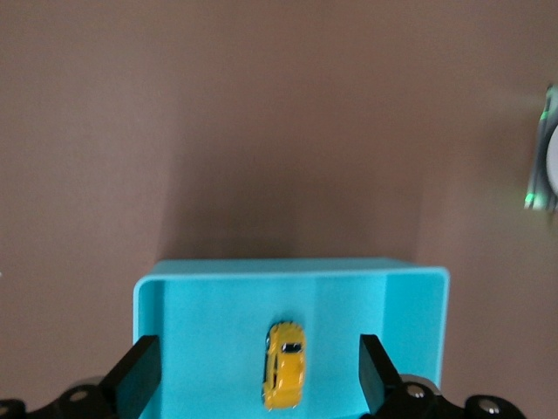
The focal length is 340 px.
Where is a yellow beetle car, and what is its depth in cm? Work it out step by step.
Position in the image: (285, 342)
Edges: (265, 364), (305, 368)
Span in pixels = sqrt((305 - 265)**2 + (368 - 364)**2) = 40 px
Actual span ~ 4.9 cm
Depth = focal length * actual span / span in pixels = 340 * 4.9 / 40 = 41.7 cm
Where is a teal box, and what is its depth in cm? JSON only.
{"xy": [212, 310], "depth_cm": 38.9}
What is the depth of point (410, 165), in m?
0.462
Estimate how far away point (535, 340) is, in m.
0.567
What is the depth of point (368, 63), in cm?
43.0
